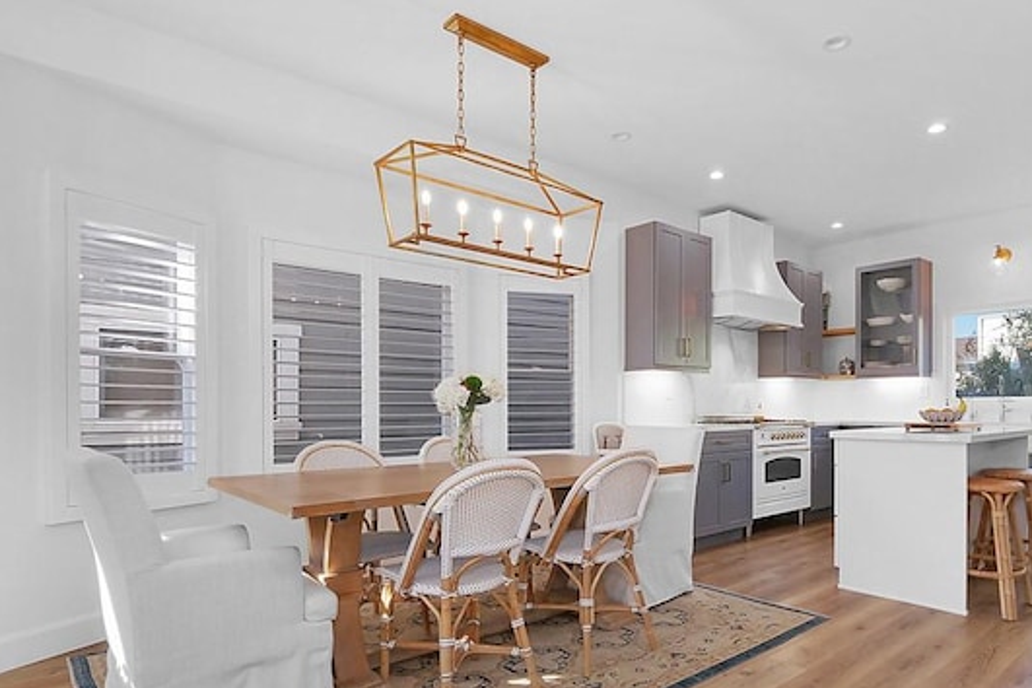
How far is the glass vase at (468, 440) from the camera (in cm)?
294.9
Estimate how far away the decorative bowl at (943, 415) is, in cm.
394.6
